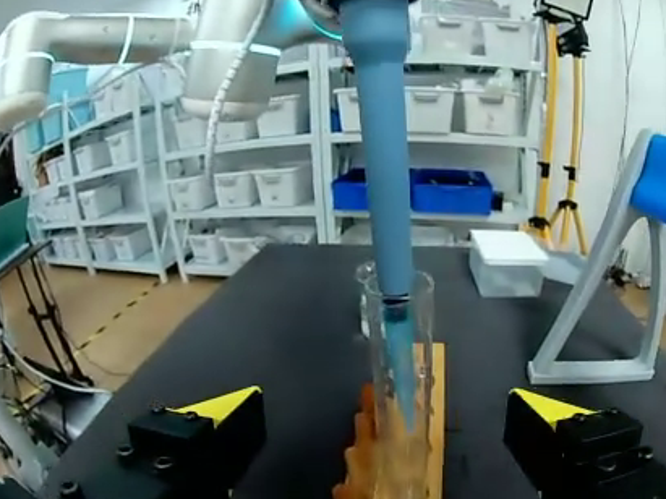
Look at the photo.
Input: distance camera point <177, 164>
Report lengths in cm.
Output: 263 cm
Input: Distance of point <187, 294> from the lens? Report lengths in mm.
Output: 2268 mm
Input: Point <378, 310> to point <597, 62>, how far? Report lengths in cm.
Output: 262 cm
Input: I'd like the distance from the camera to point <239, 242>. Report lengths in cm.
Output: 214 cm
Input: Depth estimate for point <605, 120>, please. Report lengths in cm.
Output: 167 cm
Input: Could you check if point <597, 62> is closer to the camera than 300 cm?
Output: Yes
